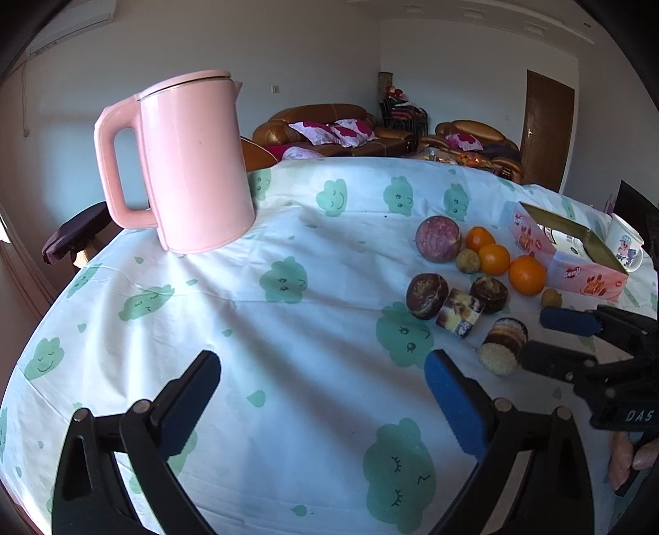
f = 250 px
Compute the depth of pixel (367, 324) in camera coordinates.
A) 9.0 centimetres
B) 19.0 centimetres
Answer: B
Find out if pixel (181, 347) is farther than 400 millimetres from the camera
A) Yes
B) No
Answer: B
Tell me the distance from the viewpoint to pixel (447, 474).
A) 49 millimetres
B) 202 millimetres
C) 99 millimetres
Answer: C
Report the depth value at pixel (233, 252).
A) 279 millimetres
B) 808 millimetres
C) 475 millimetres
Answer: A
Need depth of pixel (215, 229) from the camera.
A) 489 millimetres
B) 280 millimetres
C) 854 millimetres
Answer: B
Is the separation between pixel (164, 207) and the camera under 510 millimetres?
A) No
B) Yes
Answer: B
